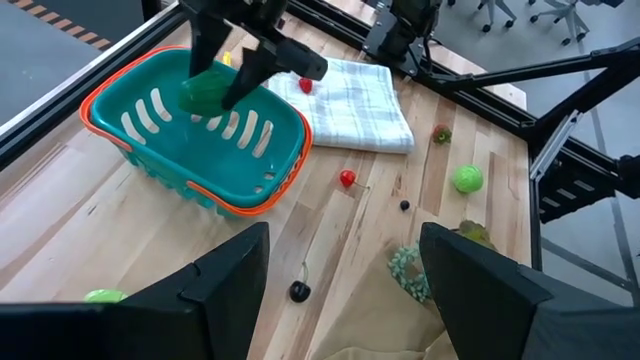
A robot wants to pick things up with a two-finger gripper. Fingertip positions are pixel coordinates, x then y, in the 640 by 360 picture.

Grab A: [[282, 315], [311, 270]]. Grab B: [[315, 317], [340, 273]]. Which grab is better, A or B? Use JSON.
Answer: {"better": "A", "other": "misses"}

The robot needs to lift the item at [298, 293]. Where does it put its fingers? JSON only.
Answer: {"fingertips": [[280, 280], [318, 301]]}

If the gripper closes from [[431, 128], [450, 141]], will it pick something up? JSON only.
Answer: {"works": true}

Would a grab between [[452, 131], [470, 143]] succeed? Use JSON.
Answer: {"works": false, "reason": "misses"}

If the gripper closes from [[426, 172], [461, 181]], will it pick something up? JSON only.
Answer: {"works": false, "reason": "finger_hits_object"}

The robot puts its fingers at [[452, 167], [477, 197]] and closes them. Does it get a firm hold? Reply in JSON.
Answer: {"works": true}

